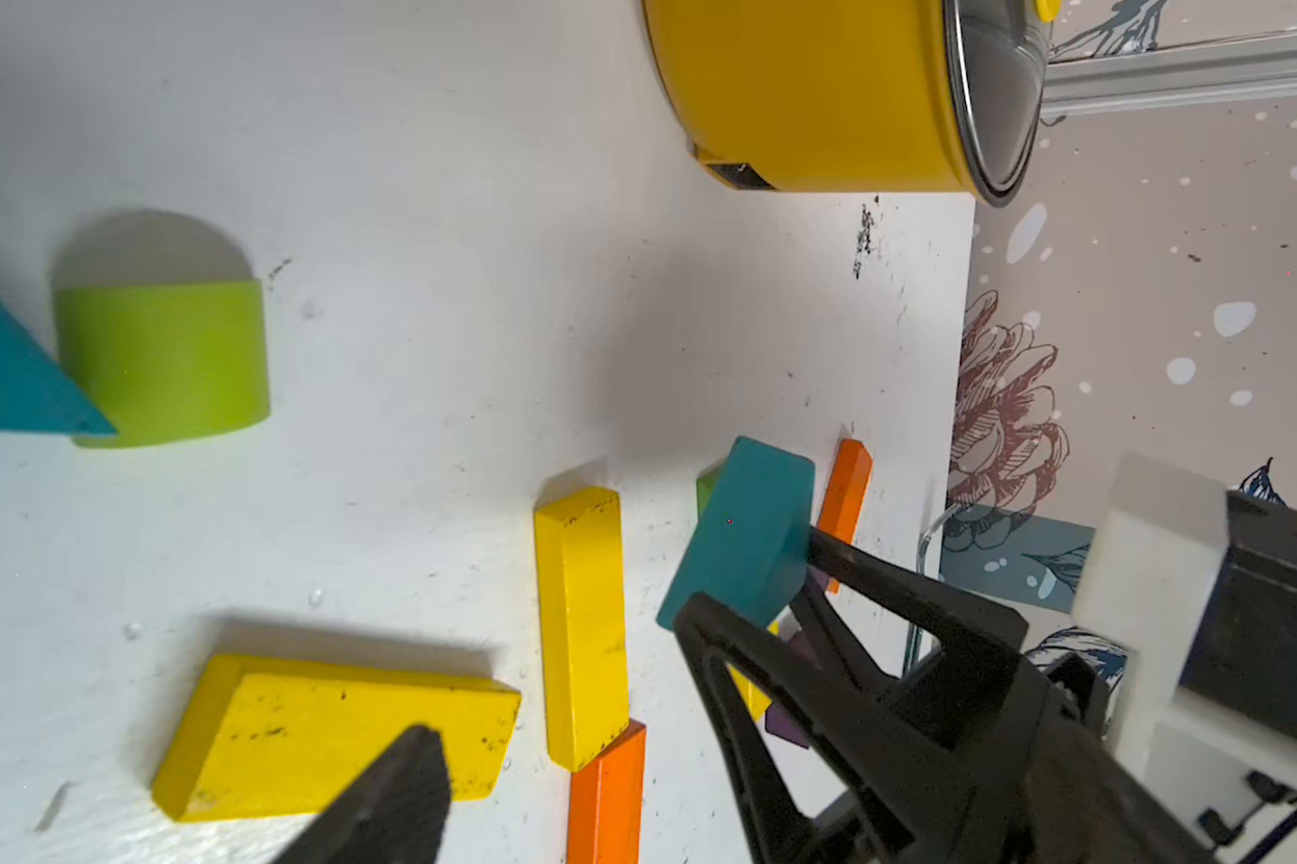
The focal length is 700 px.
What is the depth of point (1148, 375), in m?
0.681
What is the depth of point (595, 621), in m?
0.256
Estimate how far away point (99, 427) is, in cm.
12.0
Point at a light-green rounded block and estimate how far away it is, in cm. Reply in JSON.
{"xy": [166, 352], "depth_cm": 13.8}
